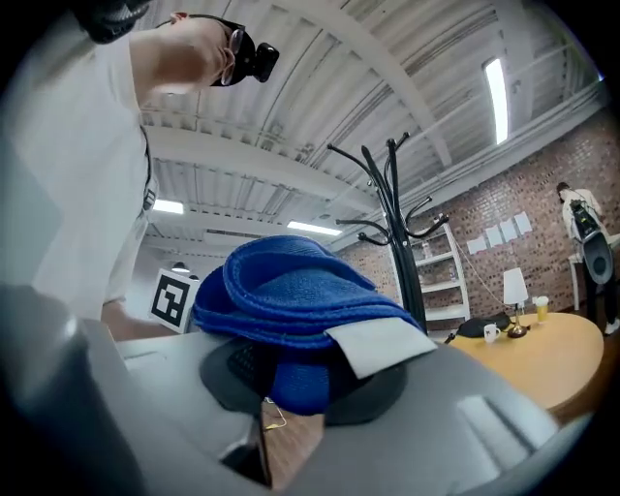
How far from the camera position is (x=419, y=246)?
222.0 centimetres

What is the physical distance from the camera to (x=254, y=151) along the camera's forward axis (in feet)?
4.650

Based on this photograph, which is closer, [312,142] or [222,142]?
[222,142]

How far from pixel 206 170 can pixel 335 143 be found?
1.695m

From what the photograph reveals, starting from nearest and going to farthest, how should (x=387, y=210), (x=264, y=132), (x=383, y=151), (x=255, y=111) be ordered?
(x=387, y=210), (x=255, y=111), (x=264, y=132), (x=383, y=151)

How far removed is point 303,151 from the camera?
1627 millimetres

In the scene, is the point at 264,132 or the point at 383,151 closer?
the point at 264,132

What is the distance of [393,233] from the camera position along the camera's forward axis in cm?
35.6

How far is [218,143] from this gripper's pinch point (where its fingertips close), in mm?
1798

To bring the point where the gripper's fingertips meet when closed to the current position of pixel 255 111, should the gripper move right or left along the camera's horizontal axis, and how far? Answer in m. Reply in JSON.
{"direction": "left", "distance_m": 0.517}

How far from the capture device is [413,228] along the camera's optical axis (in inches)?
92.81

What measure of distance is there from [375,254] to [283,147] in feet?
8.660

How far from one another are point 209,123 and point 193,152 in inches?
14.21

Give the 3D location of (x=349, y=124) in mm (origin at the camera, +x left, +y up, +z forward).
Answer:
(-431, 1314, 1310)

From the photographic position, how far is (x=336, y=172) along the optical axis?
2.034 metres

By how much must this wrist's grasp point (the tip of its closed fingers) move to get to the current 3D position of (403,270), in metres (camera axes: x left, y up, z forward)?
(-0.240, -0.013, 0.219)

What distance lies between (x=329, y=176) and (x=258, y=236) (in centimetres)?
214.1

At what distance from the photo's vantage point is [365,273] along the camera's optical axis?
3129mm

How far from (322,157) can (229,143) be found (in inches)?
44.35

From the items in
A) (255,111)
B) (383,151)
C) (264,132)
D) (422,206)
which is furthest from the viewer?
(422,206)

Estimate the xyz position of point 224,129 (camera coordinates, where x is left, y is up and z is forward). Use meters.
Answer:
(0.892, 1.202, 1.162)

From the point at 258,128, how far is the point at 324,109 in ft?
2.291

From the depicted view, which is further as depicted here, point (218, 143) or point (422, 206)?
point (422, 206)

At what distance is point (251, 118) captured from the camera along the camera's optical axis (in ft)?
3.707

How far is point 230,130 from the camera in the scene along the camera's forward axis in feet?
3.903

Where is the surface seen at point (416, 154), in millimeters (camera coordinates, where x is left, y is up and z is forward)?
(-1565, 1326, 1675)
